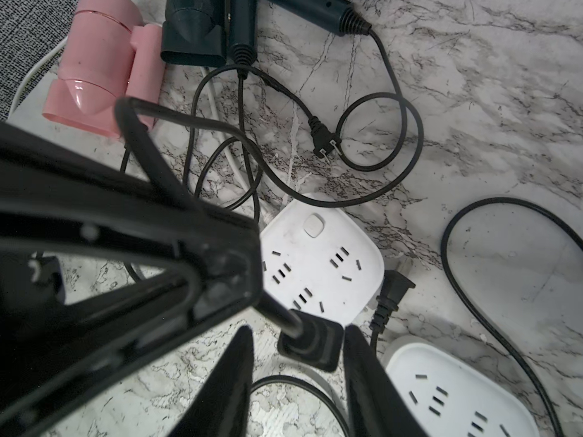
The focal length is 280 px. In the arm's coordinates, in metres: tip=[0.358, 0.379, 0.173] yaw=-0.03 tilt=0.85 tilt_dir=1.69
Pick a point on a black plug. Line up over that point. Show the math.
Black plug: pixel (396, 284)
Where the gripper would land: (331, 320)
Offset right in the image ≈ 0.053 m
Offset up in the image ≈ 0.026 m
Image right, in the arm's axes = (cos(yaw), sin(yaw)) = (cos(-0.03), sin(-0.03)) = (1.000, -0.030)
Image up, in the arm's axes = (-sin(yaw), cos(yaw)) = (0.030, 1.000)
Move = offset right × image right + offset up × image up = 0.053 × (1.000, -0.030) + 0.026 × (0.030, 1.000) = (0.054, 0.024) m
Target = tip + move = (0.358, 0.379) + (0.054, 0.024) = (0.412, 0.403) m
Distance to move = √(0.054² + 0.024²) = 0.059 m
Lined up already (within 0.02 m)? 0.059 ≥ 0.02, so no
